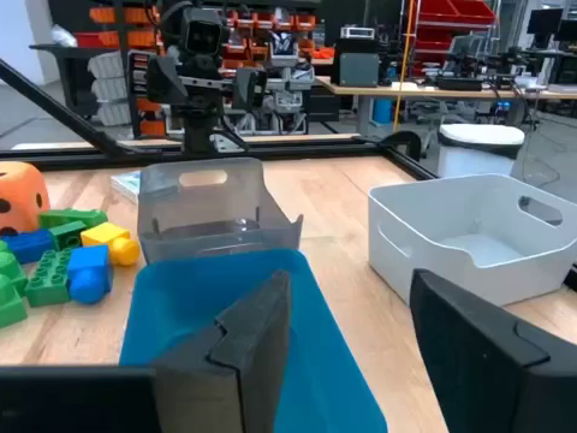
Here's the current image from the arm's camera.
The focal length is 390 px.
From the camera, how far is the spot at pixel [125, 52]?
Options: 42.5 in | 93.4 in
93.4 in
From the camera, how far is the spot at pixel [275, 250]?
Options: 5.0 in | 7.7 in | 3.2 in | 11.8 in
11.8 in
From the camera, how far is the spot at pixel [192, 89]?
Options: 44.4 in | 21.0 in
21.0 in
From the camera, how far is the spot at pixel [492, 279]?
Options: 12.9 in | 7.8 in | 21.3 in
12.9 in
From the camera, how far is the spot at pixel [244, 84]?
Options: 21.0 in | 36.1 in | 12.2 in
21.0 in
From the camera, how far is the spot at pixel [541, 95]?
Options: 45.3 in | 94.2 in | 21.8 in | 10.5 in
94.2 in
